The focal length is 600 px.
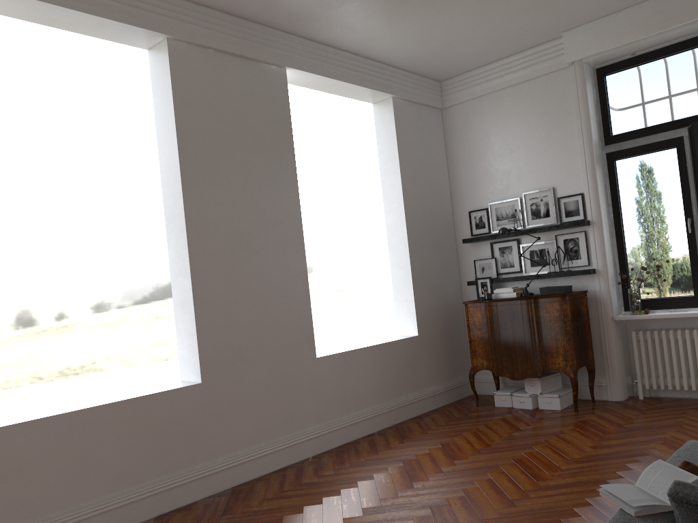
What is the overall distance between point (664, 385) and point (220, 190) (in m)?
4.87

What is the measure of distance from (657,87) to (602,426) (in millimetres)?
3542

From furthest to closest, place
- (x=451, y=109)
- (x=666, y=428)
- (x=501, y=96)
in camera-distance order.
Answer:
(x=451, y=109) → (x=501, y=96) → (x=666, y=428)

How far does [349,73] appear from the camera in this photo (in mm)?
6384

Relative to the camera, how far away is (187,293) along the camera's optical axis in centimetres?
485

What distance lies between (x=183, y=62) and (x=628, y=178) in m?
4.70

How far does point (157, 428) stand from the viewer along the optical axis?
14.7 feet

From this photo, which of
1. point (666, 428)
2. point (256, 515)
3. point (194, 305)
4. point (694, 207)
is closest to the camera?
point (256, 515)

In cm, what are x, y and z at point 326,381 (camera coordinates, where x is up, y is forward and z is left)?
(-102, 578, 22)

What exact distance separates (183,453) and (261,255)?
5.81 ft

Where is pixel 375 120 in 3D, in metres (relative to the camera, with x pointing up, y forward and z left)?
(1.83, 7.17, -0.32)

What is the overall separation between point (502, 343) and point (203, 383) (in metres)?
3.33

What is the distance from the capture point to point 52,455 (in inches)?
154

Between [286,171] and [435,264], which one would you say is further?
[435,264]

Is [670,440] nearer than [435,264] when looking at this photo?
Yes

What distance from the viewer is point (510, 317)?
21.3 ft

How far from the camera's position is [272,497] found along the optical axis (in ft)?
14.9

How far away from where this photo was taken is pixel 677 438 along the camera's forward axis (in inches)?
194

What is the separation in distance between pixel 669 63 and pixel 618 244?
1.91 meters

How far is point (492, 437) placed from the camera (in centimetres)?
553

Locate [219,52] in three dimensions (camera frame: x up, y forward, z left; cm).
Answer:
(193, 522, 112)

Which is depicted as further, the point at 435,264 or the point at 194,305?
the point at 435,264

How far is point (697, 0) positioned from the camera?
18.5 feet
